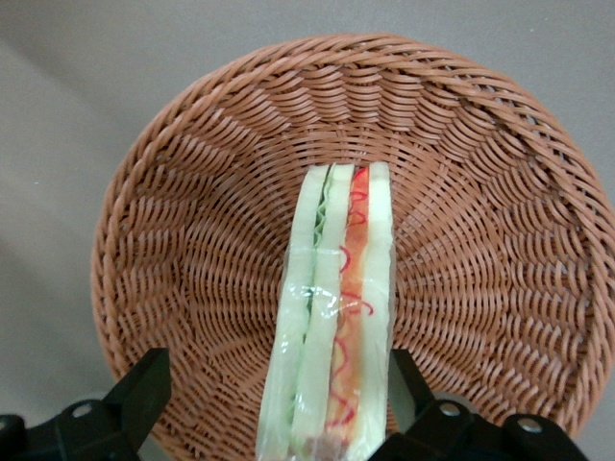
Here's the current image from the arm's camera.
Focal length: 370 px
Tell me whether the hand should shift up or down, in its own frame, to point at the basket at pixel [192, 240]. You'd move up.
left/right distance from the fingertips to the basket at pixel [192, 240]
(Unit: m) About 0.068 metres to the left, I think.
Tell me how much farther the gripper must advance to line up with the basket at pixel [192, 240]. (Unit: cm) Approximately 9.9 centimetres.
